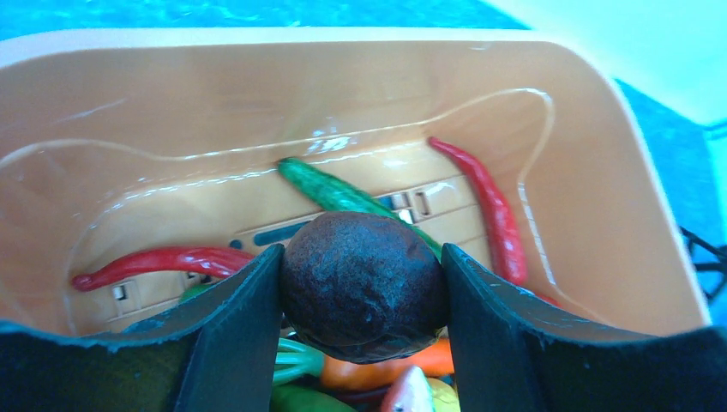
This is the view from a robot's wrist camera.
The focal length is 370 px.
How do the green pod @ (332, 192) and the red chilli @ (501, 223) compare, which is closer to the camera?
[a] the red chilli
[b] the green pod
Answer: [b] the green pod
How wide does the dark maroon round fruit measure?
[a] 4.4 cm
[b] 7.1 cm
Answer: [a] 4.4 cm
